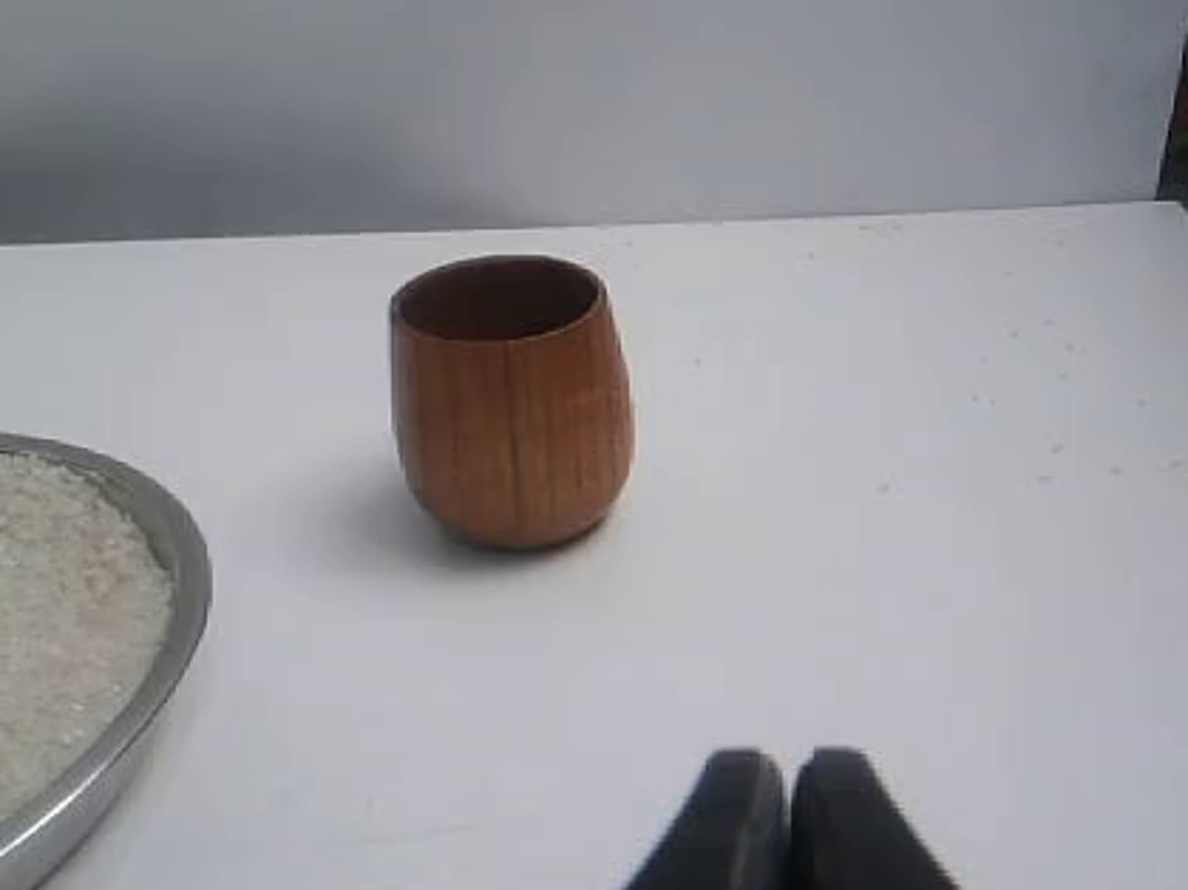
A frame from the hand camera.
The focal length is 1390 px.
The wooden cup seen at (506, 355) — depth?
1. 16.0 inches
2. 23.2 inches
1. 16.0 inches

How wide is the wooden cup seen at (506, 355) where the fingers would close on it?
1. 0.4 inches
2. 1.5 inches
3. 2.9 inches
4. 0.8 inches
3. 2.9 inches

